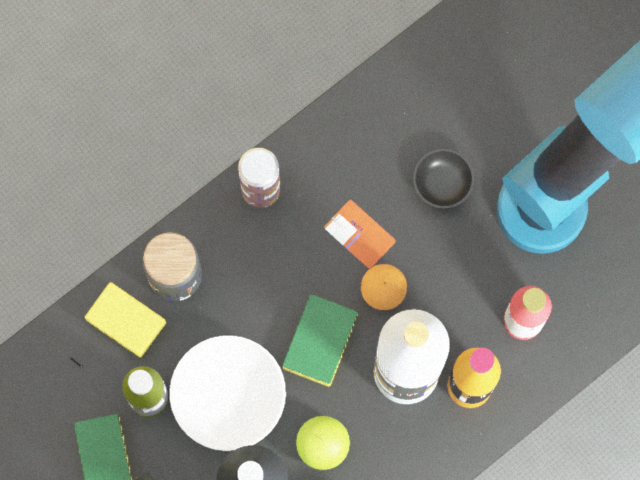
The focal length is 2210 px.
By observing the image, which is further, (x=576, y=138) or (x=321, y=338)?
(x=321, y=338)

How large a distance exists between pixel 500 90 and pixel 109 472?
2.469 feet

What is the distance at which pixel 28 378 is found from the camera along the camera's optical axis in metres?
2.992

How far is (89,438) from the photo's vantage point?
294.7 centimetres

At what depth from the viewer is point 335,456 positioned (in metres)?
2.916

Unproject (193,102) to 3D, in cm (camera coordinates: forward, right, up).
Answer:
(384.0, -21.9, 23.8)

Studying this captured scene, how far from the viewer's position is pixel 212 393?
2984mm

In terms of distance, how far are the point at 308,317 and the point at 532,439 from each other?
2.819 ft

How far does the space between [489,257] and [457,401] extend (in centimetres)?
20.7

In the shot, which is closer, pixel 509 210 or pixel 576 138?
pixel 576 138

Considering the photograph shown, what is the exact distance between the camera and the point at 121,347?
3.001 meters

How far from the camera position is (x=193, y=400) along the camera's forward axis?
9.765ft

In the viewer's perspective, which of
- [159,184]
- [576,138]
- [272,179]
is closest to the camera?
[576,138]

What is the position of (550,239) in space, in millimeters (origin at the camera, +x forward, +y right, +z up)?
(2998, 312, 1)

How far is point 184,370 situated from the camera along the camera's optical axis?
9.718 feet

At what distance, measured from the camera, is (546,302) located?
2.884 metres

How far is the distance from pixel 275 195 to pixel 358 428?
33.5 cm
